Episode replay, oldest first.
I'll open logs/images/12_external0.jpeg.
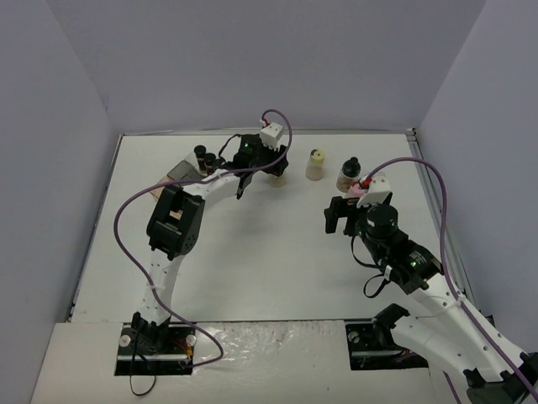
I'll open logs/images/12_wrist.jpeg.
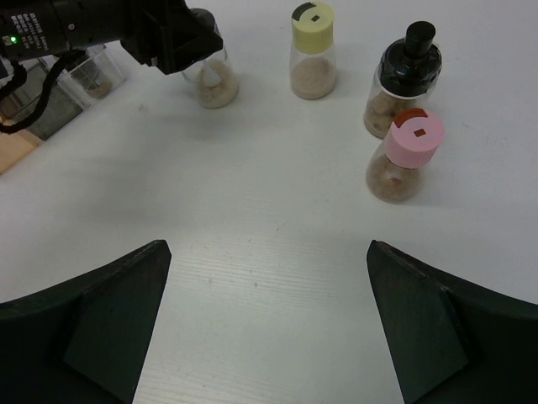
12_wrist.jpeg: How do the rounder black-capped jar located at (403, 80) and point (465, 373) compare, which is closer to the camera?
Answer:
point (465, 373)
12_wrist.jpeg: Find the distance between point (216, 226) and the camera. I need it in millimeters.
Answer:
398 millimeters
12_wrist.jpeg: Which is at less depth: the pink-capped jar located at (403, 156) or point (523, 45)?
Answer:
the pink-capped jar located at (403, 156)
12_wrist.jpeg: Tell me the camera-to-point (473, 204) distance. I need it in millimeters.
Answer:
368 millimeters
